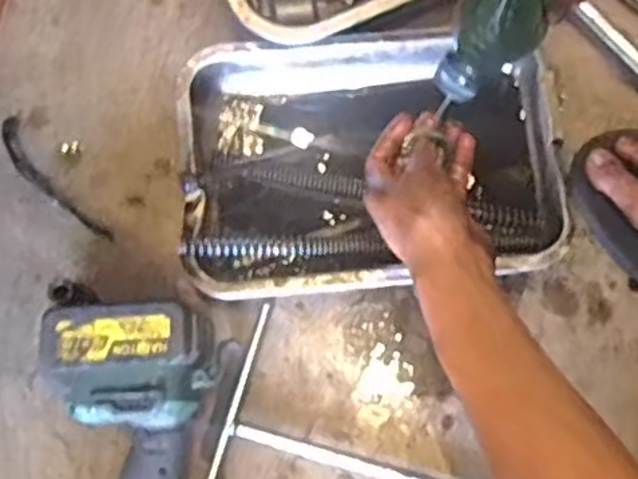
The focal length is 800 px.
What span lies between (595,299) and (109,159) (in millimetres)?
428

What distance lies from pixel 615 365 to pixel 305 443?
253 mm

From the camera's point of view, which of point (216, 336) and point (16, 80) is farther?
point (16, 80)

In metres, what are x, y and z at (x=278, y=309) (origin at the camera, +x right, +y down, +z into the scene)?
(-0.032, 0.057, 0.655)

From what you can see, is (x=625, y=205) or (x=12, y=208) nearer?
(x=625, y=205)

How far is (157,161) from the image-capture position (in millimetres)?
700

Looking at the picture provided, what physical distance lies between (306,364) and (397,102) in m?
0.238

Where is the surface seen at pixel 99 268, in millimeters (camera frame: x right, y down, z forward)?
(-179, 23, 673)

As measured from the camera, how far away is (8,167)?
705 mm

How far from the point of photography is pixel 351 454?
2.028ft

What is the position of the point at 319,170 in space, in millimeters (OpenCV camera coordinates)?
(0, -58, 673)

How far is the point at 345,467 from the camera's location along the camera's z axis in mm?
615

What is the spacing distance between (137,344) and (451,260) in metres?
0.244

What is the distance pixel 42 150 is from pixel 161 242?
0.135 metres

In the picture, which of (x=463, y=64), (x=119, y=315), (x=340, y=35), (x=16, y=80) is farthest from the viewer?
(x=16, y=80)

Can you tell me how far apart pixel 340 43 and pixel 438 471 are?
0.352m

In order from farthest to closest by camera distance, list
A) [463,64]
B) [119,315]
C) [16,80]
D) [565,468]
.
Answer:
[16,80] > [119,315] > [463,64] > [565,468]

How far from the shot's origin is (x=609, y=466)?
14.43 inches

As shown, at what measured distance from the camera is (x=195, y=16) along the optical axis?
741 millimetres

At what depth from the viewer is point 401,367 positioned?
0.644 meters

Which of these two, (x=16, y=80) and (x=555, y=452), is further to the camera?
(x=16, y=80)

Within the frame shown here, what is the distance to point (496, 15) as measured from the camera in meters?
0.461

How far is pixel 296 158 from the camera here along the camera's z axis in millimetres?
673
